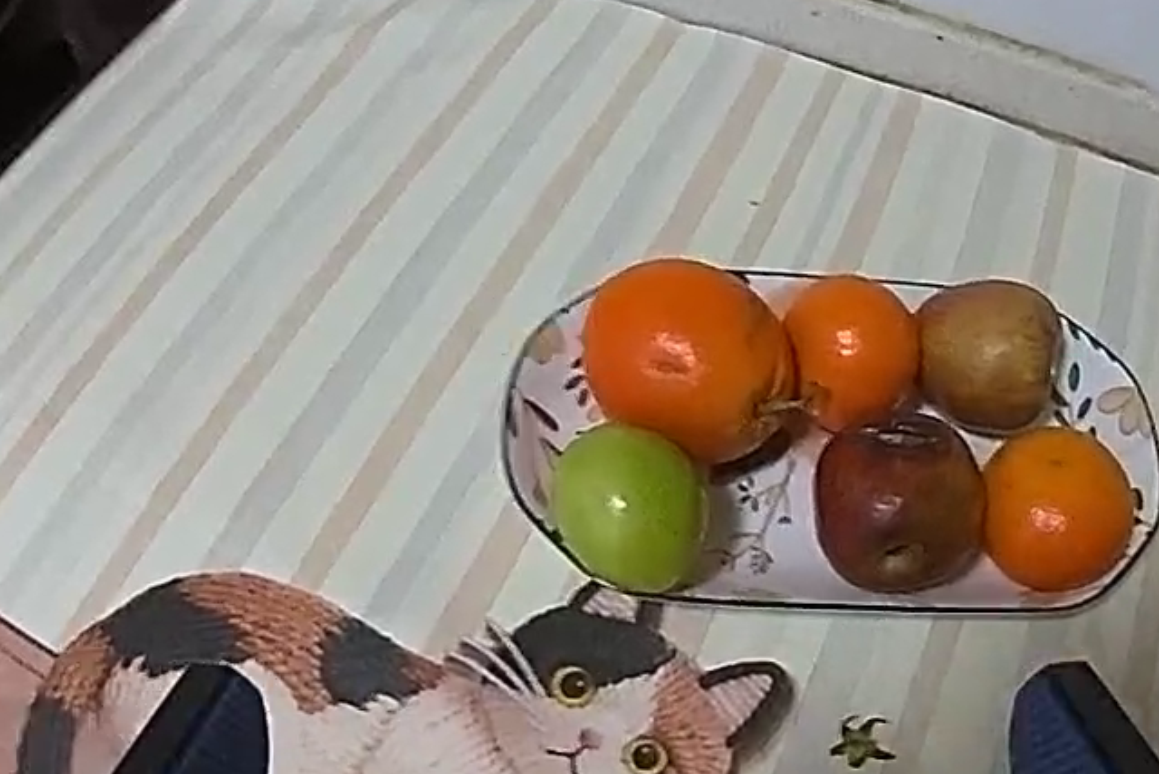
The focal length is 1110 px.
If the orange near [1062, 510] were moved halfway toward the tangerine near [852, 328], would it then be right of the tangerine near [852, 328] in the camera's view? yes
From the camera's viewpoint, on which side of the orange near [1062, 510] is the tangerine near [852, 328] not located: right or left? right
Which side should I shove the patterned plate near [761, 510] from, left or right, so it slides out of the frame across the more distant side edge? right
